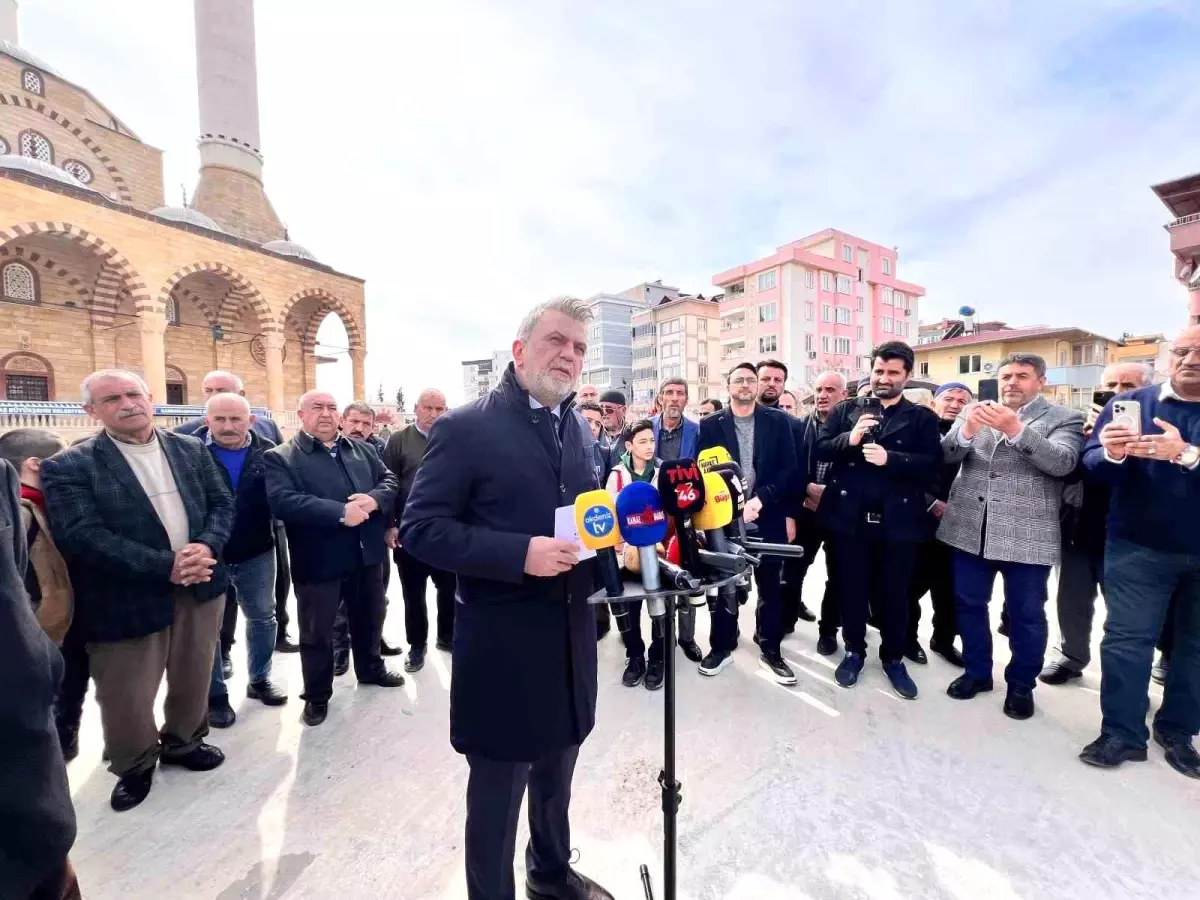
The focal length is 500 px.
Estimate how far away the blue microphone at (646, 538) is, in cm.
130.2
